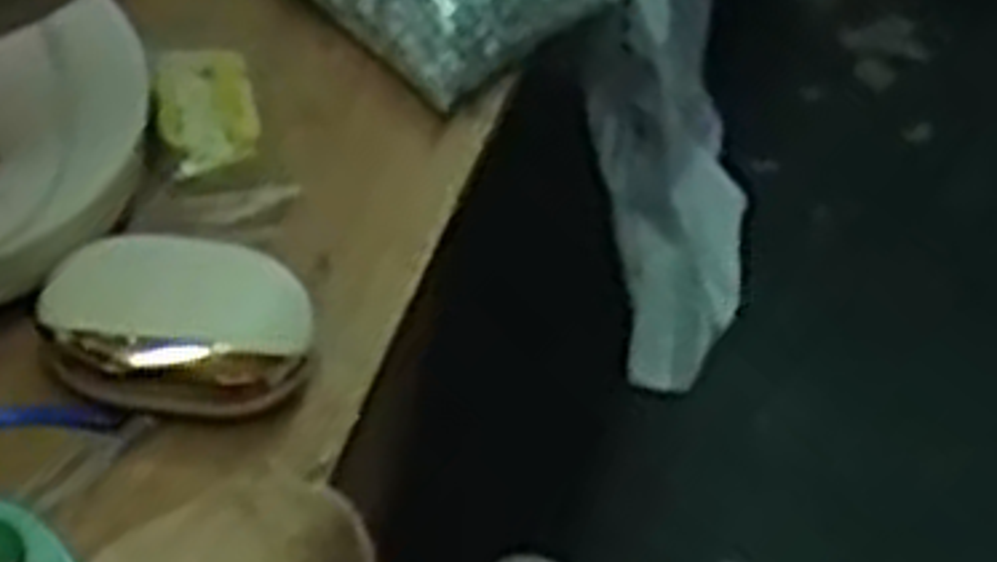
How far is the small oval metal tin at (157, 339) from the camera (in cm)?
65.6
